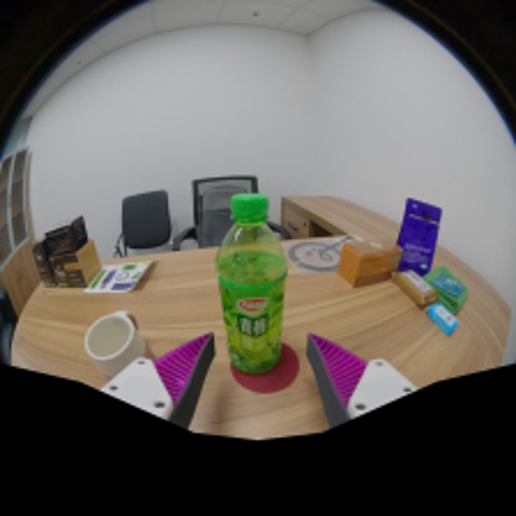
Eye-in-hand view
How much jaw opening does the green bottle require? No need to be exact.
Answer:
about 54 millimetres
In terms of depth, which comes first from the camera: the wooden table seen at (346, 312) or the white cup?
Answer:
the white cup
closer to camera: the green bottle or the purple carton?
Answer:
the green bottle
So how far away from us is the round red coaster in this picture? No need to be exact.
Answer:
about 204 millimetres
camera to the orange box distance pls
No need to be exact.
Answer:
about 358 millimetres
